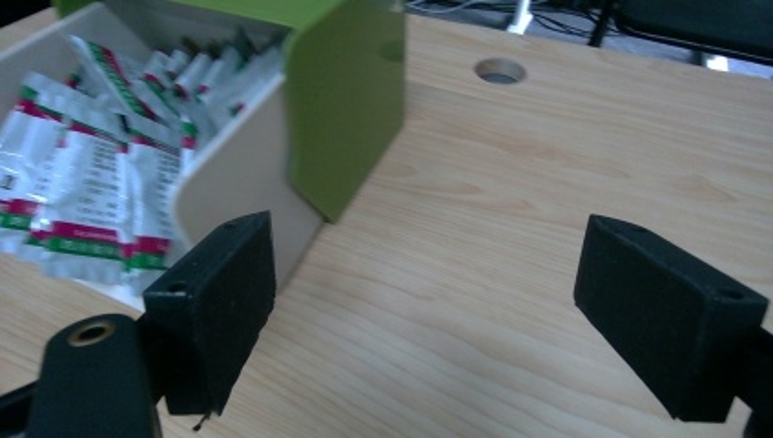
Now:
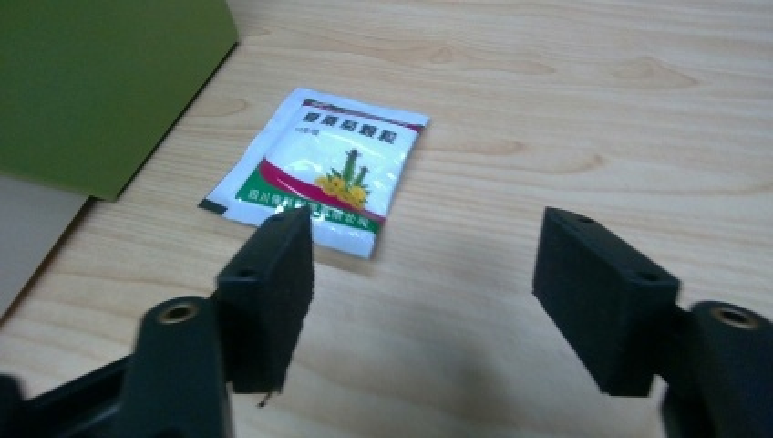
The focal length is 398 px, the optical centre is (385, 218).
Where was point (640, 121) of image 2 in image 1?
[690, 222]
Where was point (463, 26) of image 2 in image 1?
[563, 134]
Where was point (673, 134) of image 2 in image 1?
[713, 234]
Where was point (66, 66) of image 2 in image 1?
[345, 145]
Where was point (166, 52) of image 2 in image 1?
[377, 133]
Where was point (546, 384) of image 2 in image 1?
[616, 377]
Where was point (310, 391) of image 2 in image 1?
[470, 357]
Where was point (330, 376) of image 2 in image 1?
[482, 351]
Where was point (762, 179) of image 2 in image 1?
out of view
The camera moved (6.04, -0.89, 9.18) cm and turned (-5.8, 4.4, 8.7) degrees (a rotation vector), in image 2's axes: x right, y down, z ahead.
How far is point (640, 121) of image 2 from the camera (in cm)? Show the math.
In image 1: (690, 222)
Lens distortion: small
Without the rotation = (690, 222) rotated by (5.8, -4.4, -8.7) degrees = (641, 141)
Disparity in y = 141 − 121 = 20 px
Pixels from centre = 141 − 218 = -77 px
Depth = (focal length × move down − pixels from centre × move ahead) / disparity = (398 × (-0.89) − (-77) × 9.18) / 20 = (-354.22 − (-706.86)) / 20 = 352.64 / 20 = 17.6 cm
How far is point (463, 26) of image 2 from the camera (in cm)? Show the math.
In image 1: (563, 134)
Lens distortion: small
Without the rotation = (563, 134) rotated by (5.8, -4.4, -8.7) degrees = (515, 70)
Disparity in x = 515 − 463 = 52 px
Pixels from centre = 515 − 385 = 130 px
Depth = (focal length × move right − pixels from centre × move ahead) / disparity = (398 × 6.04 − 130 × 9.18) / 52 = (2403.92 − 1193.4) / 52 = 1210.52 / 52 = 23.3 cm
